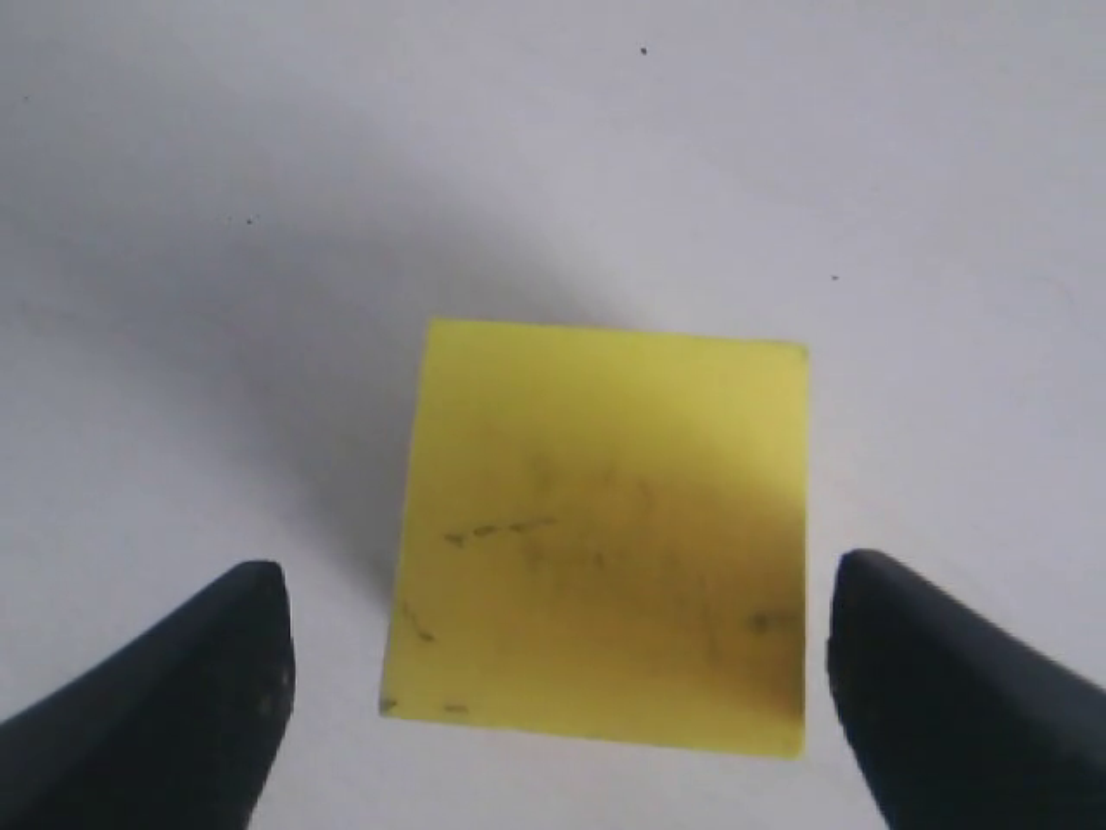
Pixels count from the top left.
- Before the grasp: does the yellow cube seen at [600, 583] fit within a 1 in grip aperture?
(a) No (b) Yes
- a
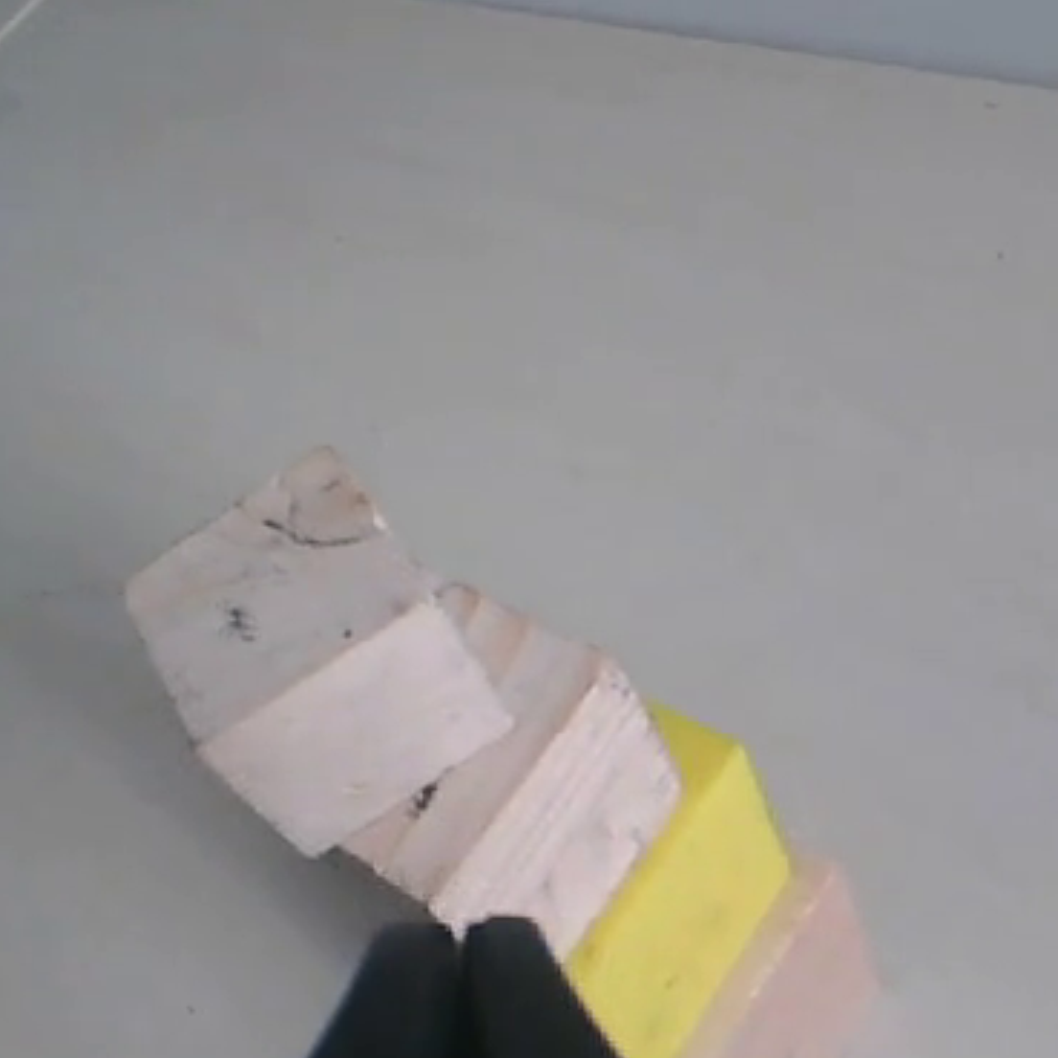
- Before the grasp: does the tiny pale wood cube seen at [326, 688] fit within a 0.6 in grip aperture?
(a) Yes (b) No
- b
